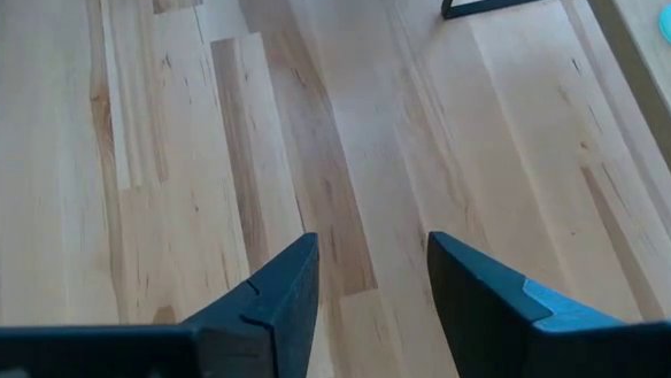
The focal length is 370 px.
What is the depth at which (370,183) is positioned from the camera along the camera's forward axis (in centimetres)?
28.5

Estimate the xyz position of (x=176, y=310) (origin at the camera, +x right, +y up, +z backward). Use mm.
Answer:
(-112, -86, -266)

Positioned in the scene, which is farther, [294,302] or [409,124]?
[409,124]

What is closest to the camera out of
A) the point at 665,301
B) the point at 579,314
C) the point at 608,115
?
the point at 579,314

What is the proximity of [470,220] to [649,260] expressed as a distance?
0.14 meters

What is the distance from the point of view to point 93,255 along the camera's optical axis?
0.906ft

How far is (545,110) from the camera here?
29.6cm

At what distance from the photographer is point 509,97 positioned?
30.0 cm

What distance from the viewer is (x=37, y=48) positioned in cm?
31.7

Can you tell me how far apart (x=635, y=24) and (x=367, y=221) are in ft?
0.62

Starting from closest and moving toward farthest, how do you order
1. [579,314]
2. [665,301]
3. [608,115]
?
[579,314] → [665,301] → [608,115]

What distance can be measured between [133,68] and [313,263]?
0.987 feet

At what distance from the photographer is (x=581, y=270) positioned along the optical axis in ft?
0.88

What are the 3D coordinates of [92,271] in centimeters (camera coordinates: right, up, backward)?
(-17.6, -6.0, -27.3)

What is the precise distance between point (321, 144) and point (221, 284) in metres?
0.13

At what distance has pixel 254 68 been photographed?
310 millimetres

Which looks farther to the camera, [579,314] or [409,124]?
[409,124]

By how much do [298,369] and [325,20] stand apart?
304 mm

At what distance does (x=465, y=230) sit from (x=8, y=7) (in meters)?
0.43

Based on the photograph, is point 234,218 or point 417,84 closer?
point 234,218

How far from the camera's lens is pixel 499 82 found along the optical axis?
303mm

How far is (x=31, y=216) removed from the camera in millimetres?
284

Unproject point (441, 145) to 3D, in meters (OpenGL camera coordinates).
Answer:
(0.084, 0.034, -0.291)
